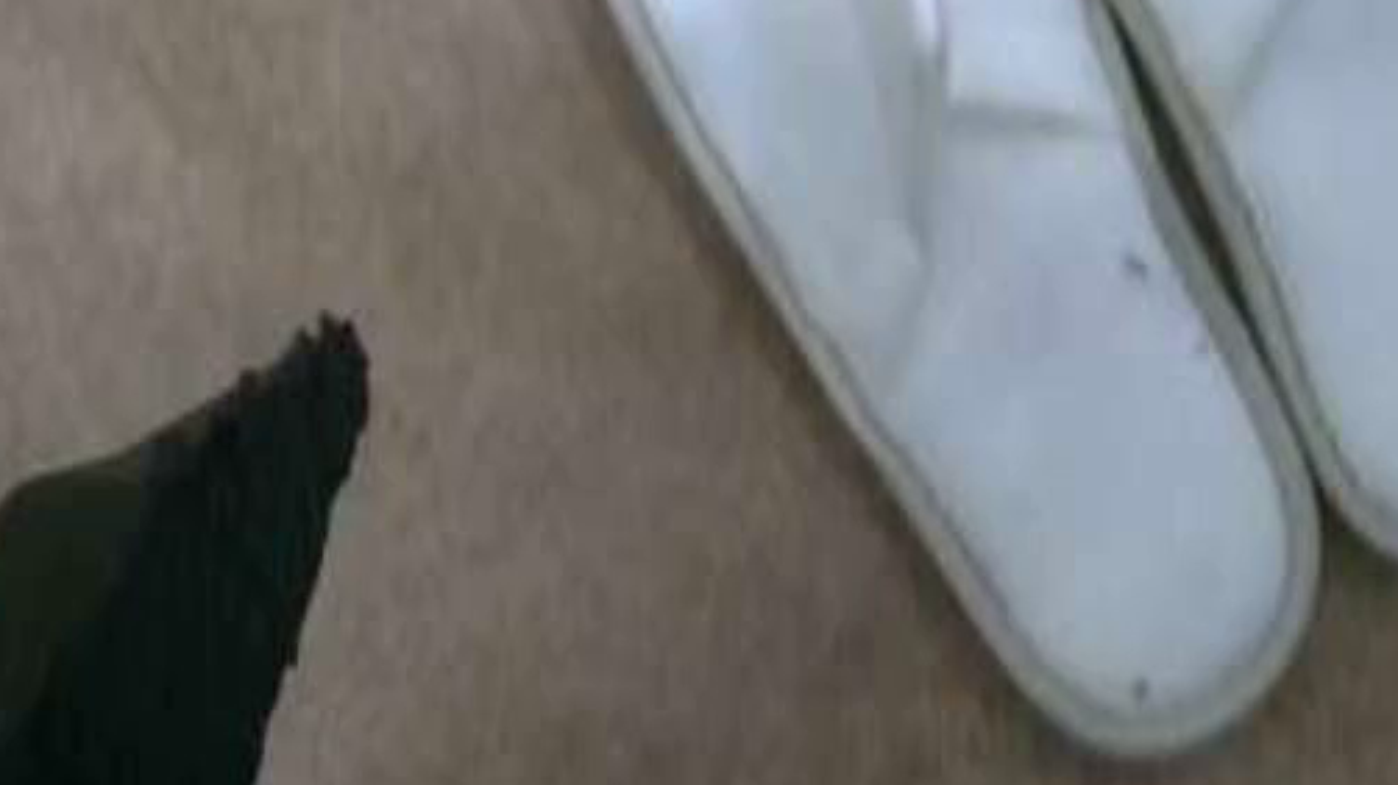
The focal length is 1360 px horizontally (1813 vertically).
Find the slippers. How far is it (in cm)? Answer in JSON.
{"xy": [923, 126], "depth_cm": 29.5}
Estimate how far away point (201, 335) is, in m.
0.339
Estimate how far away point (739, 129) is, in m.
0.321
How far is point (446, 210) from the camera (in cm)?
33.8
